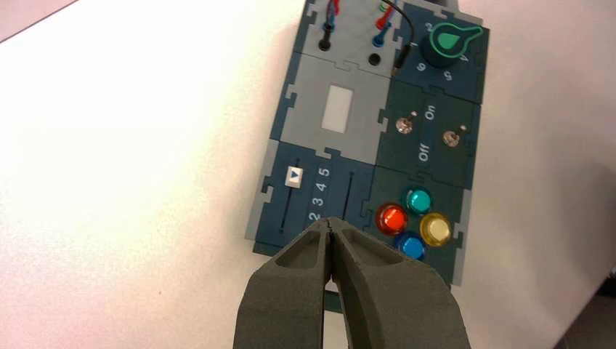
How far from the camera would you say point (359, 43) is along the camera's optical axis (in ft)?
1.134

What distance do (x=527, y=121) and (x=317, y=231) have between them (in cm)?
47.7

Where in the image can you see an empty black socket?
(375, 59)

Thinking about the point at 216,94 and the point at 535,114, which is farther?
the point at 535,114

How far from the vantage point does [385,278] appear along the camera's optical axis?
0.080 metres

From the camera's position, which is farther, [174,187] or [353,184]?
[174,187]

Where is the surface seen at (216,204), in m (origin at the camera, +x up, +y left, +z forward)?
(-0.035, 0.110, 0.381)

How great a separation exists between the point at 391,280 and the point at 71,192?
41.1 cm

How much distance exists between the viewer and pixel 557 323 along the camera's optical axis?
0.412 m

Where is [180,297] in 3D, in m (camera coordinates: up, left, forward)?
(-0.139, 0.145, 0.358)

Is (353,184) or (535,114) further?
(535,114)

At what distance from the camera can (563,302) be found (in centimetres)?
41.8

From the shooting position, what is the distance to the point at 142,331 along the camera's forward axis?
347 mm

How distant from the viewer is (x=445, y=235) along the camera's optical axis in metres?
0.311

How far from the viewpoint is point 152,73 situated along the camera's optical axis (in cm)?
40.0

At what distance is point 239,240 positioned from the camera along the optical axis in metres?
0.377

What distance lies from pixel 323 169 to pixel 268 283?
240 millimetres

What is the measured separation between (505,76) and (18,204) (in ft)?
2.167
